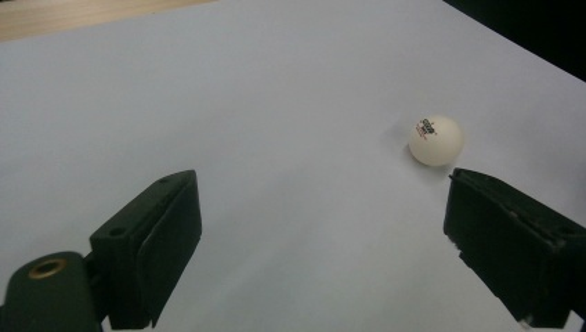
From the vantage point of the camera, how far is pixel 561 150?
0.30 meters

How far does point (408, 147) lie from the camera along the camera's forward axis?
257 mm

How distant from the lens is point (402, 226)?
210 mm

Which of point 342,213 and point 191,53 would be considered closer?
point 342,213

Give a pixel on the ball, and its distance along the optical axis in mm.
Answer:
(434, 140), 222 mm

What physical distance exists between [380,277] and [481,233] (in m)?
0.13

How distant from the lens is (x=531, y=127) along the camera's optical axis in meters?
0.31

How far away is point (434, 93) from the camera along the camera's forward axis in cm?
31.1

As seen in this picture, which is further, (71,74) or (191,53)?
(191,53)

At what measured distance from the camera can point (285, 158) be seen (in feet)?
0.74

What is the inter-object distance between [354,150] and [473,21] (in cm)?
34.7

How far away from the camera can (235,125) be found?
0.769 ft

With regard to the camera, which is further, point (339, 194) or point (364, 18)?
point (364, 18)

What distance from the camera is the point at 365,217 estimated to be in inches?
8.21

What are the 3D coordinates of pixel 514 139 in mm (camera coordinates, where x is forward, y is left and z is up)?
(293, -218, 27)

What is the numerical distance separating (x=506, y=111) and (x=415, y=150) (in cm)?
16.2

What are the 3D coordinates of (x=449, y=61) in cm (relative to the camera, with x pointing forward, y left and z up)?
(35.5, -18.7, 12.5)

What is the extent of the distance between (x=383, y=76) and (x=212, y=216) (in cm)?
22.7
